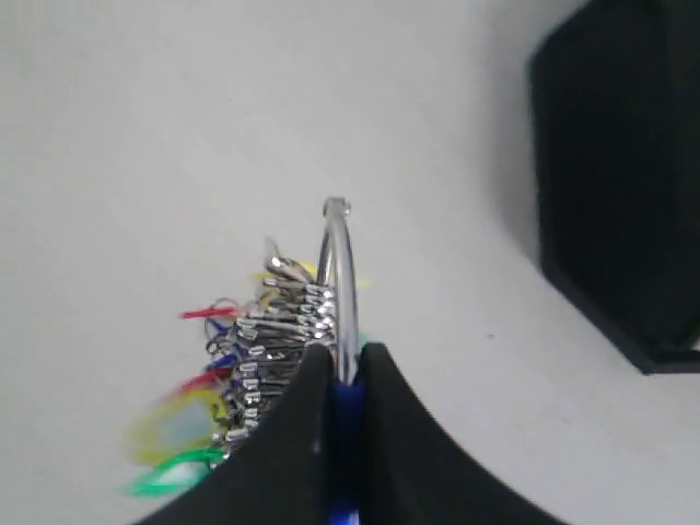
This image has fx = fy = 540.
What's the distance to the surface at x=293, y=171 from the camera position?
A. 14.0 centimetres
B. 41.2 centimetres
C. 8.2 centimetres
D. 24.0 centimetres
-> B
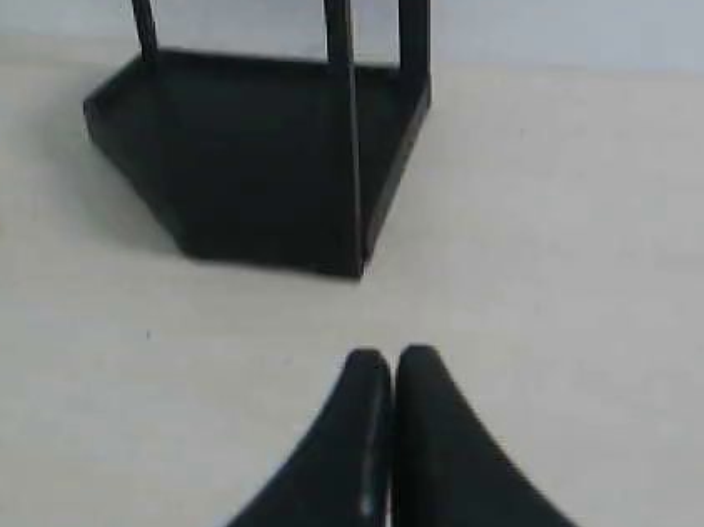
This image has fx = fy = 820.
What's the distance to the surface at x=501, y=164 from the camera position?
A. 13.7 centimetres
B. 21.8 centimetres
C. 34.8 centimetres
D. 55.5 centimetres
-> D
